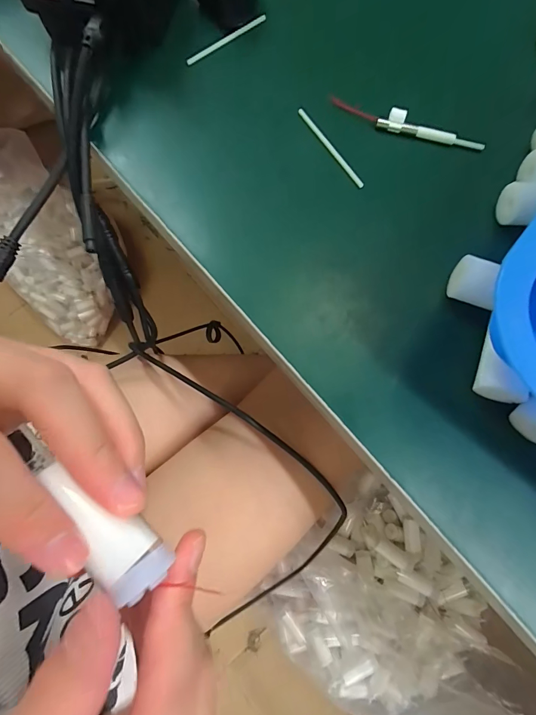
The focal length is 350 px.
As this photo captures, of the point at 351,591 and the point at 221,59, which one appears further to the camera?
the point at 351,591

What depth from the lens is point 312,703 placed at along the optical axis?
0.687m

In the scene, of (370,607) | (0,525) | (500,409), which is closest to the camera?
(0,525)

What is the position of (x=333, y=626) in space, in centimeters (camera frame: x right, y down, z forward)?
(8.8, 36.3, 46.8)

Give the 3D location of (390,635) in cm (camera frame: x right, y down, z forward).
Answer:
(15.5, 35.3, 44.1)

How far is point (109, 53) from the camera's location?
0.189m

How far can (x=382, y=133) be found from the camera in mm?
202

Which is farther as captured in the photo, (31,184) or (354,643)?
(31,184)

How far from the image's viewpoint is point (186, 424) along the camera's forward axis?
34.7 centimetres

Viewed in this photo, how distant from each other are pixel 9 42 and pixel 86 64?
0.252 feet

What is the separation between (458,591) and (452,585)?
0.037 ft

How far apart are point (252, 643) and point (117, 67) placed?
0.974 metres

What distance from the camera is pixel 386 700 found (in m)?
0.451

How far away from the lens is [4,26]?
0.214 meters

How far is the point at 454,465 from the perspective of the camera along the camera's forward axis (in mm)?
177

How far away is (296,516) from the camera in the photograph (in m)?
0.292

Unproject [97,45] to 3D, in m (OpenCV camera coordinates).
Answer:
(-0.090, -0.165, 0.184)

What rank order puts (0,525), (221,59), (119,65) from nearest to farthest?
(0,525), (119,65), (221,59)

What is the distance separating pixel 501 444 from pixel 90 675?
178 mm

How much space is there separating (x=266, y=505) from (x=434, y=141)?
0.911 ft

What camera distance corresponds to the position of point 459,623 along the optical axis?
1.464 ft

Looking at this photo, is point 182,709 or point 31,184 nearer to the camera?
point 182,709

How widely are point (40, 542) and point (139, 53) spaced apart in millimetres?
245
